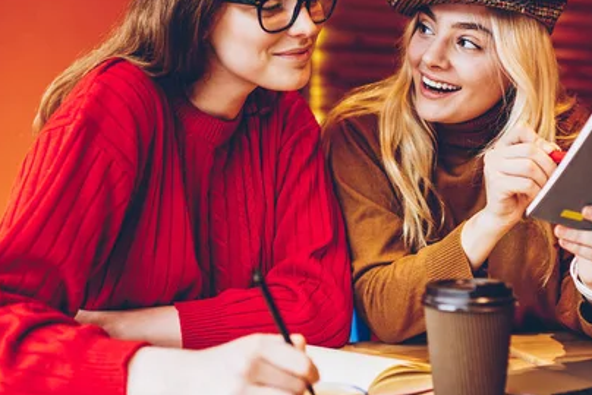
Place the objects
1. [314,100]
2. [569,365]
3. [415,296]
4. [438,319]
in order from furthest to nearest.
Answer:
[314,100]
[415,296]
[569,365]
[438,319]

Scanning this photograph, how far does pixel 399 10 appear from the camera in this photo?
5.67ft

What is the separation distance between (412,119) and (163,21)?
56cm

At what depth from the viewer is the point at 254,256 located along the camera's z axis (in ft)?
5.11

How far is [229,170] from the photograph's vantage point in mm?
1574

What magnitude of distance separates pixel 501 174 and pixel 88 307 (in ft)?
2.35

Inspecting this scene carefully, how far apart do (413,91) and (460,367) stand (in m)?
0.93

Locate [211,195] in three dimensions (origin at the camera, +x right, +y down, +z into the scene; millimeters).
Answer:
(-160, -5, 1542)

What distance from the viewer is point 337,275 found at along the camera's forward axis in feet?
4.89

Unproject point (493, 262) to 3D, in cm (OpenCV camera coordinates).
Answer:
(40, 13, 160)

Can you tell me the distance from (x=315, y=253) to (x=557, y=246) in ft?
1.65

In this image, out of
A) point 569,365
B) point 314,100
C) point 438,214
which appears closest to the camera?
point 569,365

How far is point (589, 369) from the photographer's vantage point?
3.74 feet

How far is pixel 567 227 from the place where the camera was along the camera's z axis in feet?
3.98

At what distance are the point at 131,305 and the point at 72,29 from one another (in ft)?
5.45

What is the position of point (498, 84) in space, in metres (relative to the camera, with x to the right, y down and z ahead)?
(0.42, -0.24, 1.64)

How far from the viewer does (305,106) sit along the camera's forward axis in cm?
173

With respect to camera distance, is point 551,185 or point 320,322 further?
point 320,322

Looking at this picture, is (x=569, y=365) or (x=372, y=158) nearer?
(x=569, y=365)

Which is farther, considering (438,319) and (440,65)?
(440,65)

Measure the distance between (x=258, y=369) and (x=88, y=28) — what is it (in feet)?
7.16

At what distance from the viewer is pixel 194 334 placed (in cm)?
129

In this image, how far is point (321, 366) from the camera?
3.70ft
